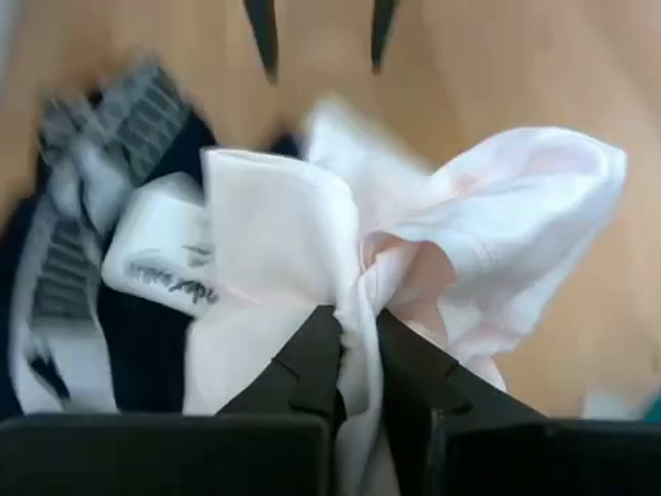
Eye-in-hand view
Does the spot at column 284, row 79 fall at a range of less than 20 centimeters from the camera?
no

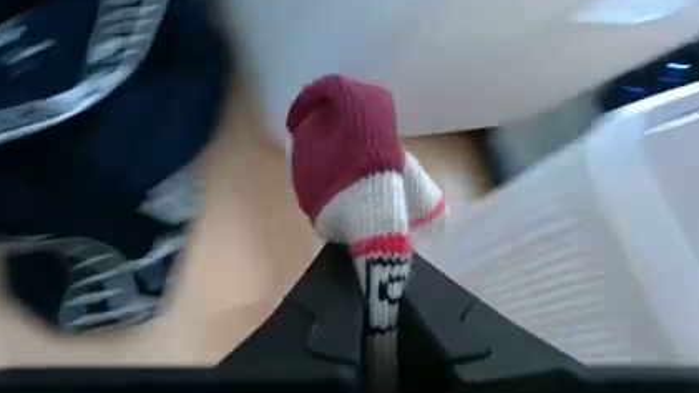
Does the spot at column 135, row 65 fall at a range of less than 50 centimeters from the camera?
yes

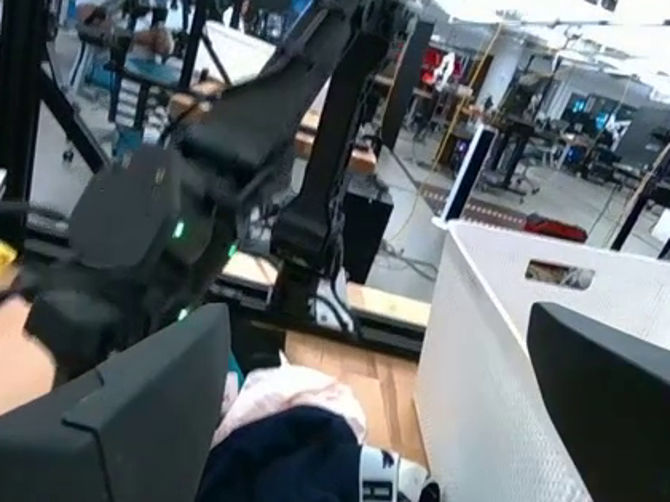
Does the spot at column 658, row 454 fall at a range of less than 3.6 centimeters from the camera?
no

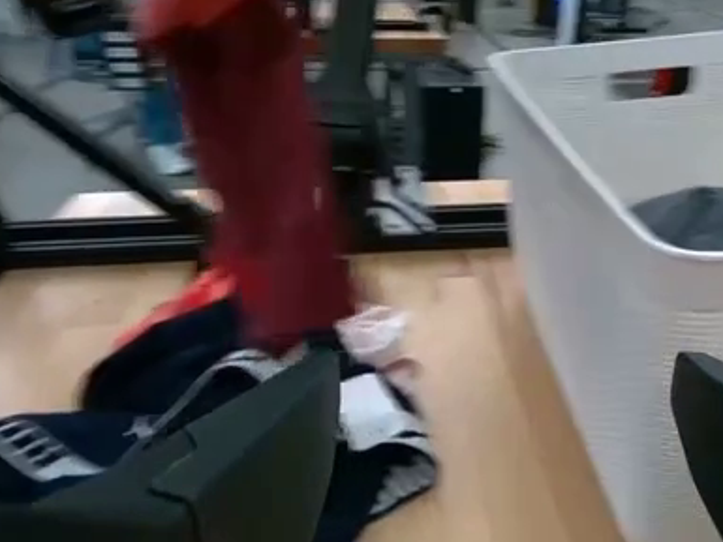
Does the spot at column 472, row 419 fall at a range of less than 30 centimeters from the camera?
no

